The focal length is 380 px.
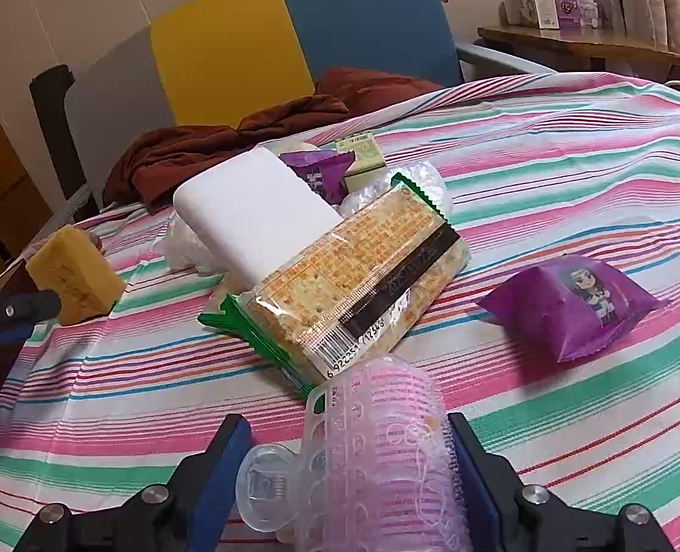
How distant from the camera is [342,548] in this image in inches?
2.61

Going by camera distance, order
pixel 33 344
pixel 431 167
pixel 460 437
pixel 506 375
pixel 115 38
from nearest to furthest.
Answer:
pixel 460 437 < pixel 506 375 < pixel 431 167 < pixel 33 344 < pixel 115 38

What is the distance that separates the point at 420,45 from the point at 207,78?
1.795ft

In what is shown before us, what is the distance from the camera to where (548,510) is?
0.196 feet

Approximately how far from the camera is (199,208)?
15.8cm

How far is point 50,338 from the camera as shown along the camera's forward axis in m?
0.243

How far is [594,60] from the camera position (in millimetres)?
614

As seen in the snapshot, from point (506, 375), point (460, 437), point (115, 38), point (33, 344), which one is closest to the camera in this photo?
point (460, 437)

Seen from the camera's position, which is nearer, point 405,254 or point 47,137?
point 405,254

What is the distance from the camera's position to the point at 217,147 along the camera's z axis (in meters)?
0.413

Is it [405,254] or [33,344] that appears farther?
[33,344]

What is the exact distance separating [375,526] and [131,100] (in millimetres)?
1153

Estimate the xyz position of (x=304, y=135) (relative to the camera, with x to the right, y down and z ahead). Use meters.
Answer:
(-0.039, -0.157, 0.395)

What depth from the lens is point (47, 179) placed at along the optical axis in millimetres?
1229

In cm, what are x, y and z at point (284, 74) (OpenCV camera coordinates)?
(-13.8, -51.3, 84.4)

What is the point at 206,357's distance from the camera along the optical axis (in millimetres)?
180

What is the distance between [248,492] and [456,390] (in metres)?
0.081

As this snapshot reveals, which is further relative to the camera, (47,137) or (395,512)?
(47,137)

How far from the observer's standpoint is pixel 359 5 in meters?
0.762

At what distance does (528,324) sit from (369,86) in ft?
1.866

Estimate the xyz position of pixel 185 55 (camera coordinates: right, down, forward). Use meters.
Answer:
(-0.408, -0.603, 0.818)

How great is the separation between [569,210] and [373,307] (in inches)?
5.81

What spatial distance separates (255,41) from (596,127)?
0.830m
